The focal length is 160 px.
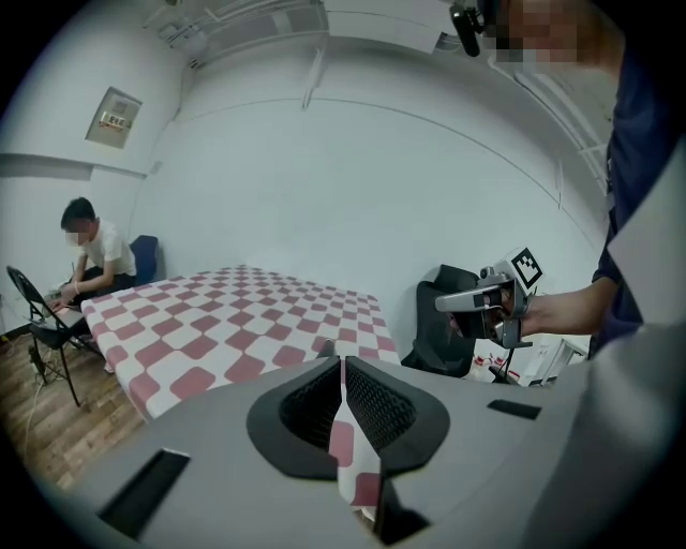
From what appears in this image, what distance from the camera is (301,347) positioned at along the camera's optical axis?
41.9 centimetres

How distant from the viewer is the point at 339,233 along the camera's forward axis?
1037 mm

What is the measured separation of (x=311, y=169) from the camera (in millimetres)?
979

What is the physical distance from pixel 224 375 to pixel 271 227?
1.009 meters

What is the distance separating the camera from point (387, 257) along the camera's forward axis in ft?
3.409

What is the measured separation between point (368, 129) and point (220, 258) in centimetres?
150.3

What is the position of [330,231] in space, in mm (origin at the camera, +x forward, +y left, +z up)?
(1039, 76, 287)

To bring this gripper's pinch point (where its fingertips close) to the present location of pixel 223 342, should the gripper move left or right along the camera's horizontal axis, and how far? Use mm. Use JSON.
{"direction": "left", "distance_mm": 312}

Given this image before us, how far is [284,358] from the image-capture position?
0.361m

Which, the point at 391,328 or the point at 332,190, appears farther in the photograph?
the point at 391,328

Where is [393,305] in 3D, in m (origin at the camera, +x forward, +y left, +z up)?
(1.087, -0.361, -0.214)

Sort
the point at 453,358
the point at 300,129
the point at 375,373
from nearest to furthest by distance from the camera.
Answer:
the point at 375,373
the point at 453,358
the point at 300,129

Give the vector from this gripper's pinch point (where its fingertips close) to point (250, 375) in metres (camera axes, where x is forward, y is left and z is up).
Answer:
(0.168, 0.200, -0.159)

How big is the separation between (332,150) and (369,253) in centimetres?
75.7

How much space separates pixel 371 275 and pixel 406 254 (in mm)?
273

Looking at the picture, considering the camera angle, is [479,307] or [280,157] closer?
[479,307]

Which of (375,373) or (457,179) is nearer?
(375,373)

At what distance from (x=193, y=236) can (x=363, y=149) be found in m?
1.582

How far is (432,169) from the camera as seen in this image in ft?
2.991

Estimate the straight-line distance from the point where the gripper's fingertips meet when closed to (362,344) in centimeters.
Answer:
43.2

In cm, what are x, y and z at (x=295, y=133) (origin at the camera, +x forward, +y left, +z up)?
(93.6, 34.4, 103.6)

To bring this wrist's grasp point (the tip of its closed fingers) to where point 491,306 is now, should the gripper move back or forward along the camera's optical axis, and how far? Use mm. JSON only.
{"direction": "forward", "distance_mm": 87}

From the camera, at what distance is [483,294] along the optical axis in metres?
0.201

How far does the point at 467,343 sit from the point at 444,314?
0.256 meters

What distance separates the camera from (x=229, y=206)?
106.4 cm

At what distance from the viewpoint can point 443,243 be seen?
99.3cm

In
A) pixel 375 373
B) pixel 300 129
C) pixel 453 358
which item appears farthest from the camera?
pixel 300 129
